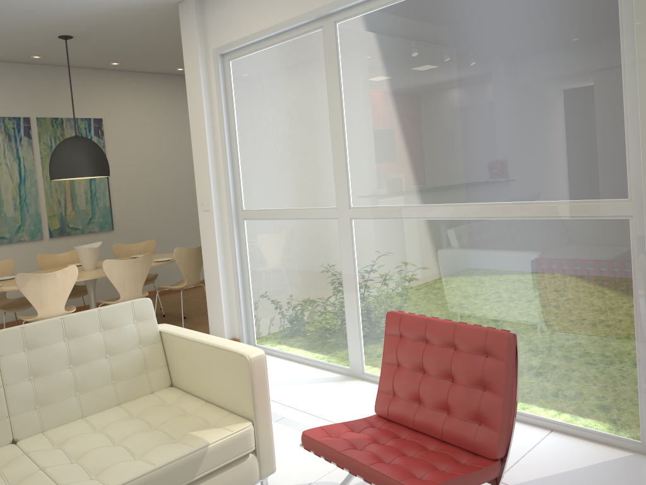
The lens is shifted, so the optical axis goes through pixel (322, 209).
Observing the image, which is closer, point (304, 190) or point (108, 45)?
point (304, 190)

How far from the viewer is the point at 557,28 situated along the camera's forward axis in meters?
2.89

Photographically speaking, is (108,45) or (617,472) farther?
(108,45)

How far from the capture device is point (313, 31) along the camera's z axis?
4124 millimetres

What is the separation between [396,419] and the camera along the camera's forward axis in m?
2.61

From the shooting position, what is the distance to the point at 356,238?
403 centimetres

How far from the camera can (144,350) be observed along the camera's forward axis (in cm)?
298

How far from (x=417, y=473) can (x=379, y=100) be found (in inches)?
94.2

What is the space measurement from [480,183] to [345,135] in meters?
1.11

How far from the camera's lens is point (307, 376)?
14.0 ft

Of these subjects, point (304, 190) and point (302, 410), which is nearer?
point (302, 410)

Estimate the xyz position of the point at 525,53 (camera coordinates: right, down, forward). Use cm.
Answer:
(110, -84, 302)

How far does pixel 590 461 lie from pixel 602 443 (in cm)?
22

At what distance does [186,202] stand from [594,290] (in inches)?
256

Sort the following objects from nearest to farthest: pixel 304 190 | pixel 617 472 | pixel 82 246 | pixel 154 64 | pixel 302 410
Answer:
pixel 617 472, pixel 302 410, pixel 304 190, pixel 82 246, pixel 154 64

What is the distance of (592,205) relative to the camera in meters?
2.84

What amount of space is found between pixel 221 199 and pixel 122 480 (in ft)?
10.5

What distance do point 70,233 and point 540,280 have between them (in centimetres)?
602

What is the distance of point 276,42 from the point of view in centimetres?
442

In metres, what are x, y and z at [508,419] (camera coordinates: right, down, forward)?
(0.75, 0.85, 2.26)

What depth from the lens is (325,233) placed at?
4.25 meters

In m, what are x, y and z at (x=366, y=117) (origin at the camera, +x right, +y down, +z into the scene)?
(0.30, -0.63, 3.85)

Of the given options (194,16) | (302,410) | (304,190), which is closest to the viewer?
(302,410)
